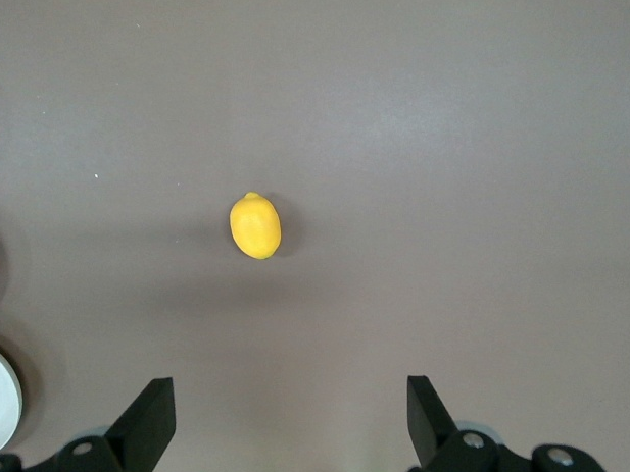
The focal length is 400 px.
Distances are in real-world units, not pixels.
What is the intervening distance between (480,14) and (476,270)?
1.138ft

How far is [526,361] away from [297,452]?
0.389 metres

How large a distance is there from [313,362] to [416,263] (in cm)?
21.8

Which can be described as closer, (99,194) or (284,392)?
(99,194)

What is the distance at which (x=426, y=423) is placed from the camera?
12.0 cm

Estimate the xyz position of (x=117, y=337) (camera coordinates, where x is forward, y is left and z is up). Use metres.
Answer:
(0.609, 0.306, -0.159)

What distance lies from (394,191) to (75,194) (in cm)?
46.0

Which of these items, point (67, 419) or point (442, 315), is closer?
point (442, 315)

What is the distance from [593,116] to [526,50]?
0.428ft

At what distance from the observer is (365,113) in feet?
1.773

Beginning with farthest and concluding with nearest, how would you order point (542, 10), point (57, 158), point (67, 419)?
point (67, 419) → point (57, 158) → point (542, 10)

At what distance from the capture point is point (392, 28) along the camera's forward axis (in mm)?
520

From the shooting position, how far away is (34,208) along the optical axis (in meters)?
0.576

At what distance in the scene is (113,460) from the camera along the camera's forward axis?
0.325 ft

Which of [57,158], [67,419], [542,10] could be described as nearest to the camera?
[542,10]

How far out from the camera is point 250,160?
55.6 cm

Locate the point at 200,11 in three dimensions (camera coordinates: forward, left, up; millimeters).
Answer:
(523, 152, 298)

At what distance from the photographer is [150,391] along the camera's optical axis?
0.135 m

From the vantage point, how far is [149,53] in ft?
1.752

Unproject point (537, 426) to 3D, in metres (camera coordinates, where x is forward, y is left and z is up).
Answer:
(0.617, -0.354, -0.304)

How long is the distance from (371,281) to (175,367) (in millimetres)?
333

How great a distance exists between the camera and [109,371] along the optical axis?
2.033ft

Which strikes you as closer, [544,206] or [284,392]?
[544,206]
